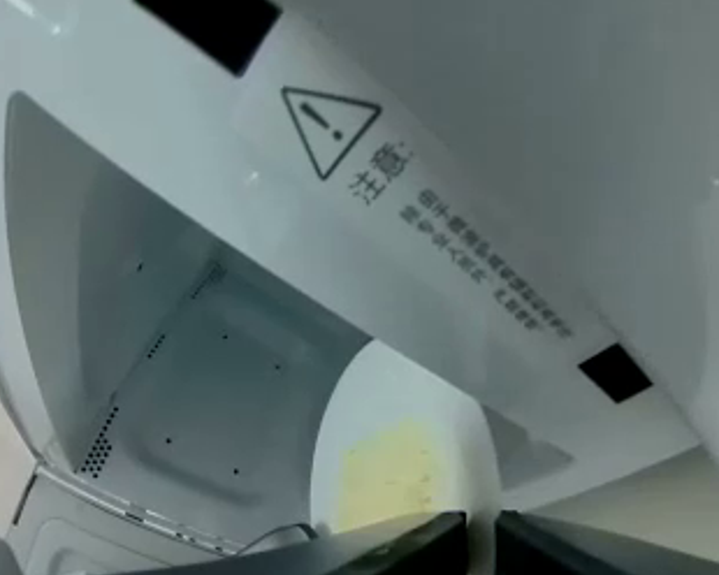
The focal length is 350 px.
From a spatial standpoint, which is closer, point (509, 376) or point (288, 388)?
point (509, 376)

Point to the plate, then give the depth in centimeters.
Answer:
(390, 448), 14.3 centimeters

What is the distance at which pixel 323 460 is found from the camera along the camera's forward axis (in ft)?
0.601

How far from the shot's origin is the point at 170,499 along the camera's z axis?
0.843ft

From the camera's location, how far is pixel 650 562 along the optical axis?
4.5 cm

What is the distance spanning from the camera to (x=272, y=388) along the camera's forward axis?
1.291 ft

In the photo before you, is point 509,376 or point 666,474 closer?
point 509,376

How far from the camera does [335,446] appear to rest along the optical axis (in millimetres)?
178

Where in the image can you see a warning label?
(342, 128)

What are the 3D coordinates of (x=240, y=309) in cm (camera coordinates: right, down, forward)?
(-13.7, 2.3, 42.1)

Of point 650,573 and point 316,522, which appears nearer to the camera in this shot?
point 650,573

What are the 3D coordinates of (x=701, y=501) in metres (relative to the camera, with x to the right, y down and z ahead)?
(0.129, 0.083, 0.077)

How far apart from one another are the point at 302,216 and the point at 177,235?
0.300 metres

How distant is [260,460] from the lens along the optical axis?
32.7 cm

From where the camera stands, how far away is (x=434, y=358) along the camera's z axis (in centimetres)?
7.6

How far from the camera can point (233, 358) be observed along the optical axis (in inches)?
15.27

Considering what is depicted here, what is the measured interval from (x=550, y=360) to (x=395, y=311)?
0.109 feet

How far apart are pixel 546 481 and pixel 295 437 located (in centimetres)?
30.0

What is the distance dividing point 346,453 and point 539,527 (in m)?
0.110
